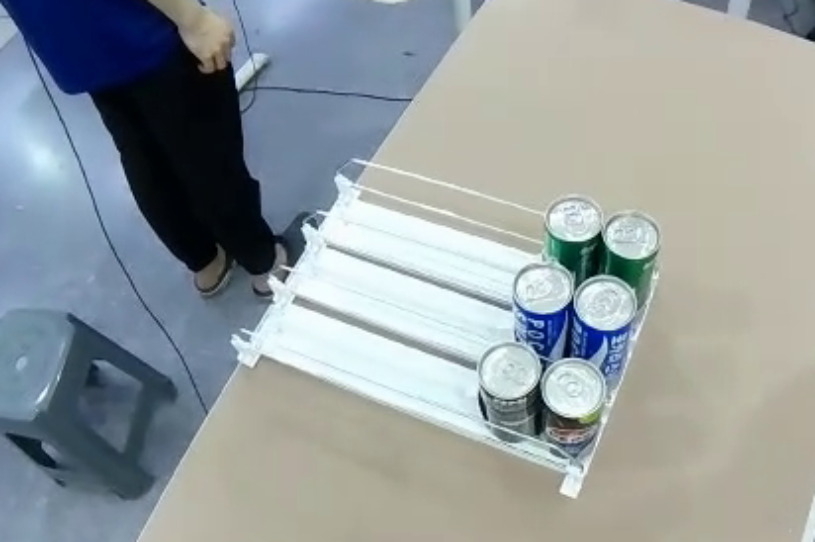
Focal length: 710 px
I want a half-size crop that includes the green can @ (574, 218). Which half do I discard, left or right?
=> left
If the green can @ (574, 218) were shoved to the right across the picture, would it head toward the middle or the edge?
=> the edge
